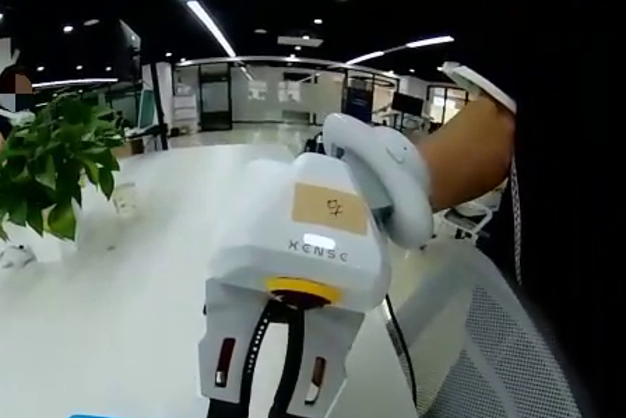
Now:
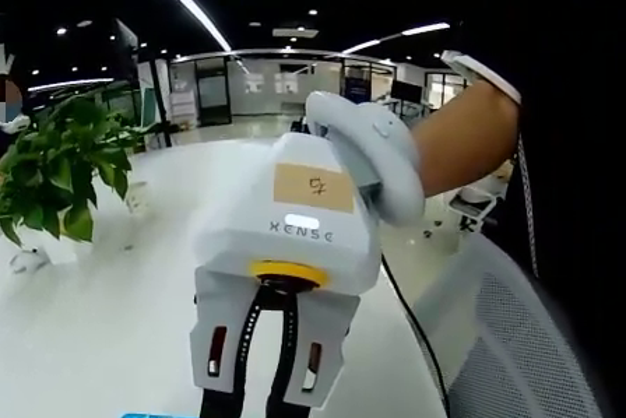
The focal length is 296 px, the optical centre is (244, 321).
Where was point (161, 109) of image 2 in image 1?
[159, 112]
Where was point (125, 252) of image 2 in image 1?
[107, 252]
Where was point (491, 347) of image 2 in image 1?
[475, 361]
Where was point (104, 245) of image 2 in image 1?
[88, 244]
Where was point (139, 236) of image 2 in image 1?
[123, 237]
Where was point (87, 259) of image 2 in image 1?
[71, 257]
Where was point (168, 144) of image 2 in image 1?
[164, 147]
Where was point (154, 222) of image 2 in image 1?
[139, 224]
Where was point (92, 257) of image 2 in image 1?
[77, 256]
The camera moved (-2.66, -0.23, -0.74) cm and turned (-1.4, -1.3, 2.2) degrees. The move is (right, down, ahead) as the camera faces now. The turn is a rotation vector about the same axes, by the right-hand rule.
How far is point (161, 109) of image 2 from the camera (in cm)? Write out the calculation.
In image 1: (159, 112)
Lens distortion: too large to triangulate
Depth ≈ 133.4 cm
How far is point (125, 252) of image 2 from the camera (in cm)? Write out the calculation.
In image 1: (107, 252)
Lens distortion: too large to triangulate
Depth ≈ 55.8 cm
